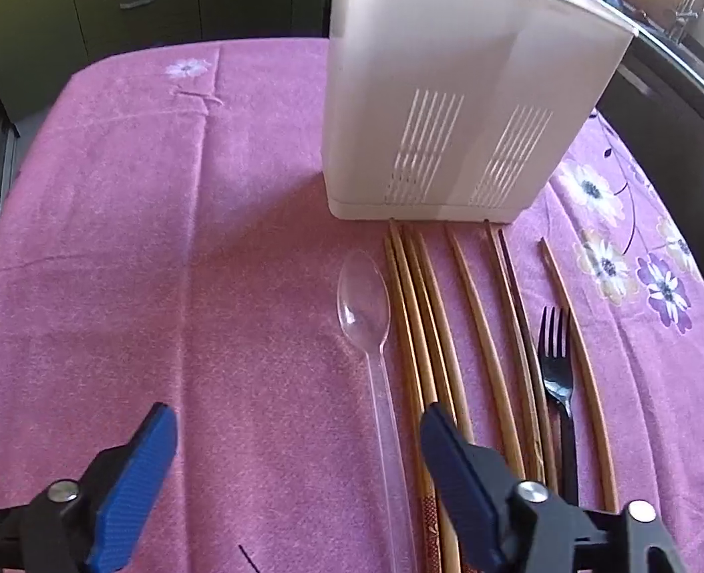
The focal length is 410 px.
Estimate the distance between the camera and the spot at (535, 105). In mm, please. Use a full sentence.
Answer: In this image, the depth of the spot at (535, 105) is roughly 173 millimetres.
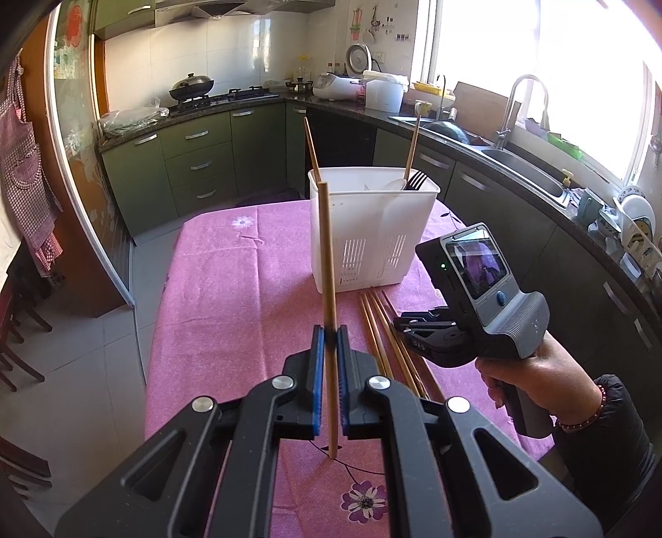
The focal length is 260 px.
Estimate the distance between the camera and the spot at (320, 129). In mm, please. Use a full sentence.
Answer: In this image, the depth of the spot at (320, 129) is roughly 1286 millimetres.
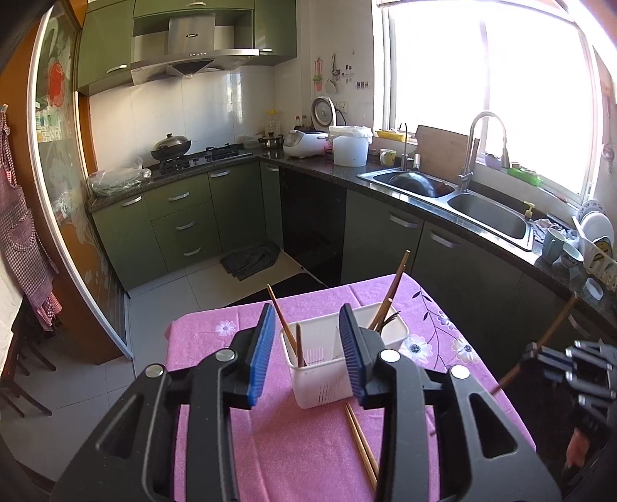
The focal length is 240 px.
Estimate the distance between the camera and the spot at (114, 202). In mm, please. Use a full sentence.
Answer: In this image, the depth of the spot at (114, 202) is roughly 1115 millimetres.
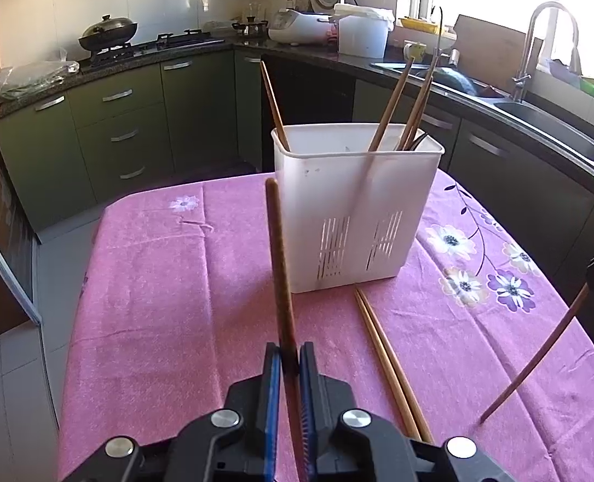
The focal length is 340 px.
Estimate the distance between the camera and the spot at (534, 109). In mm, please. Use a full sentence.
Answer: In this image, the depth of the spot at (534, 109) is roughly 878 millimetres.
